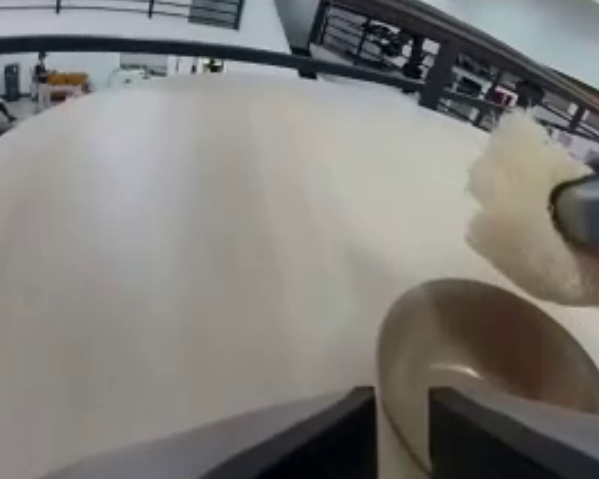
Could you work out the distance between the spot at (421, 14) and the spot at (466, 35), in centimeters? Answer in a sentence.
It's about 18.6 cm.
Which is closer to the camera if you compare the scrubber and the spot at (403, 159)? Answer in a sentence.
The scrubber is nearer.
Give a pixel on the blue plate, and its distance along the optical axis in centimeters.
This photo doesn't show any blue plate.
Does the spot at (206, 195) fall at a range of less than 70 cm from the camera?
Yes
